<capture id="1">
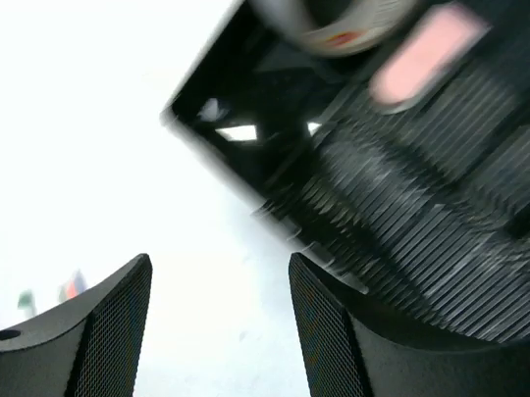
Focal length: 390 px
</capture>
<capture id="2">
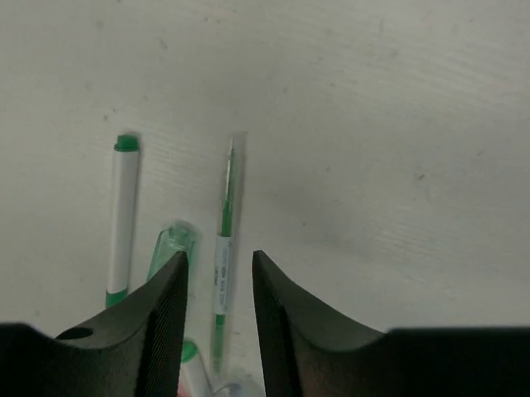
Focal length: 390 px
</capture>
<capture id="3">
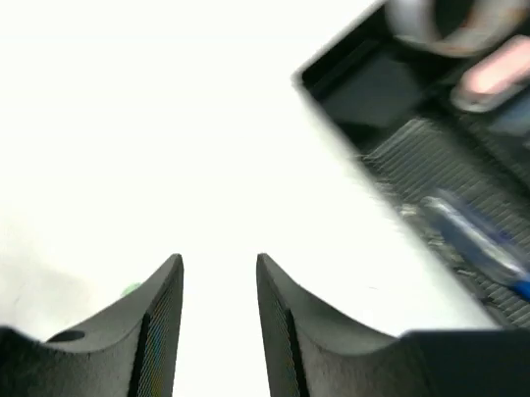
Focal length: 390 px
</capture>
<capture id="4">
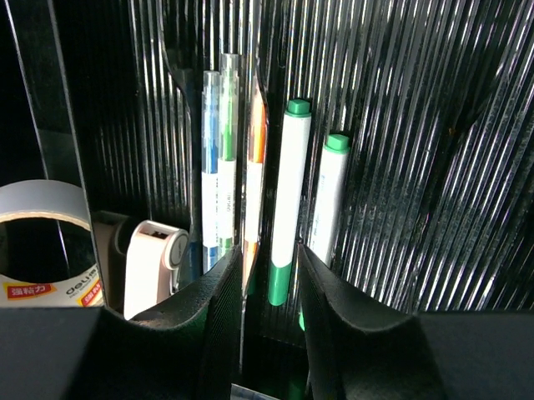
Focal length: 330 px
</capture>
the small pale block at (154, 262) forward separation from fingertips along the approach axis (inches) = 0.6
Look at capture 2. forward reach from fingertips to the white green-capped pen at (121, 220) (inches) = 2.0
